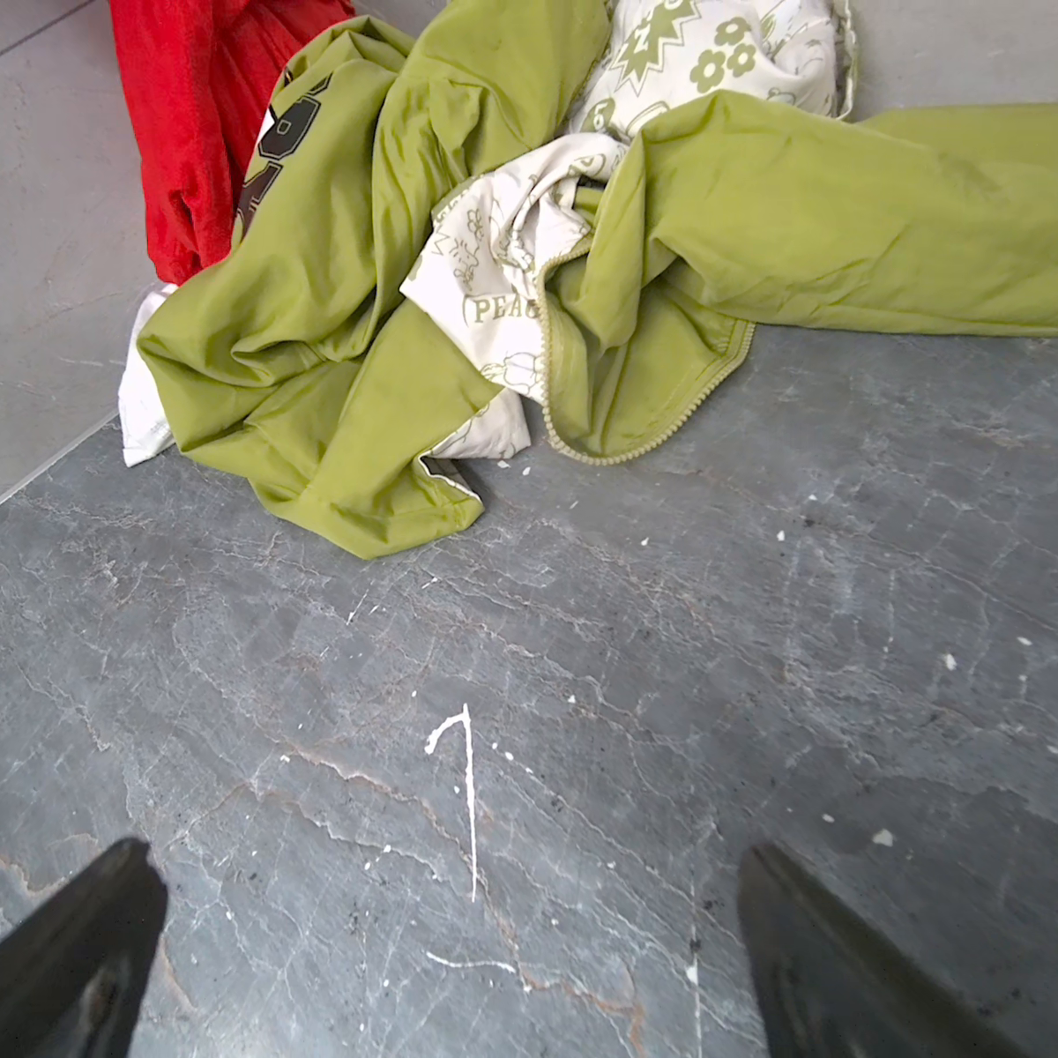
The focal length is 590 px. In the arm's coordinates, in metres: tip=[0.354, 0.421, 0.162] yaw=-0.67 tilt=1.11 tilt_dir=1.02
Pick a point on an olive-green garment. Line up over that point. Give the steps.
Olive-green garment: pixel (973, 218)
Where the gripper would land: (540, 930)
Error right in the image ≈ 0.212 m
Error up in the image ≈ 0.227 m
Image right, in the arm's axes = (cos(yaw), sin(yaw)) = (cos(-0.67), sin(-0.67)) = (0.784, -0.621)
Image up, in the arm's axes = (-sin(yaw), cos(yaw)) = (0.621, 0.784)
Move = error right * image right + error up * image up = 0.212 * (0.784, -0.621) + 0.227 * (0.621, 0.784) = (0.307, 0.046) m
Goal = tip + move = (0.354, 0.421) + (0.307, 0.046) = (0.661, 0.467) m
Length of the move = sqrt(0.307^2 + 0.046^2) = 0.310 m
Lined up before the move (within 0.02 m)? 0.310 >= 0.02, so no
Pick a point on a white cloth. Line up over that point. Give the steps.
White cloth: pixel (145, 428)
Where the gripper would land: (540, 930)
Error right in the image ≈ -0.239 m
Error up in the image ≈ 0.275 m
Image right, in the arm's axes = (cos(yaw), sin(yaw)) = (cos(-0.67), sin(-0.67)) = (0.784, -0.621)
Image up, in the arm's axes = (-sin(yaw), cos(yaw)) = (0.621, 0.784)
Move = error right * image right + error up * image up = -0.239 * (0.784, -0.621) + 0.275 * (0.621, 0.784) = (-0.017, 0.364) m
Goal = tip + move = (0.354, 0.421) + (-0.017, 0.364) = (0.337, 0.785) m
Length of the move = sqrt((-0.017)^2 + 0.364^2) = 0.364 m
Lined up before the move (within 0.02 m)? 0.364 >= 0.02, so no
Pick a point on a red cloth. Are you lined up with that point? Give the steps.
Red cloth: pixel (204, 53)
Where the gripper would land: (540, 930)
Error right in the image ≈ -0.139 m
Error up in the image ≈ 0.400 m
Image right, in the arm's axes = (cos(yaw), sin(yaw)) = (cos(-0.67), sin(-0.67)) = (0.784, -0.621)
Image up, in the arm's axes = (-sin(yaw), cos(yaw)) = (0.621, 0.784)
Move = error right * image right + error up * image up = -0.139 * (0.784, -0.621) + 0.400 * (0.621, 0.784) = (0.139, 0.400) m
Goal = tip + move = (0.354, 0.421) + (0.139, 0.400) = (0.493, 0.821) m
Length of the move = sqrt(0.139^2 + 0.400^2) = 0.423 m
Lined up (within 0.02 m)? 0.423 >= 0.02, so no
